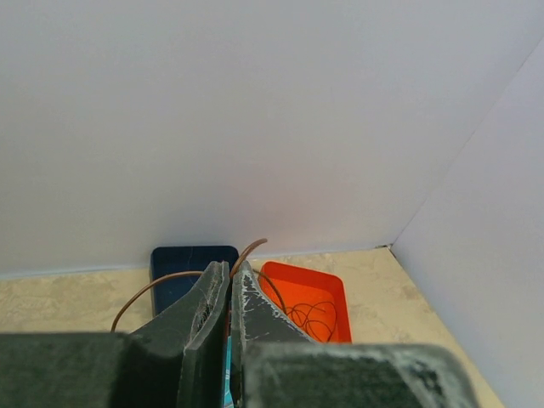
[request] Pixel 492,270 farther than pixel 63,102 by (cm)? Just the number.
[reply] 33.2
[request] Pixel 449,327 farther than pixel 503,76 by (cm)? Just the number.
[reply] 14.0
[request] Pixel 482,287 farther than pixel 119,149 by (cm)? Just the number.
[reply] 27.3
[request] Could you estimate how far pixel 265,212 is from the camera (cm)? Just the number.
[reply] 78.4
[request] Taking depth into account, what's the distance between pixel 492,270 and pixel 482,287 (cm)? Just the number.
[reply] 4.7
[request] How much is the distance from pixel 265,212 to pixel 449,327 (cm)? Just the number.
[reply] 53.3
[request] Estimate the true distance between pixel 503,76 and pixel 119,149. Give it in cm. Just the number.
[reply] 75.0
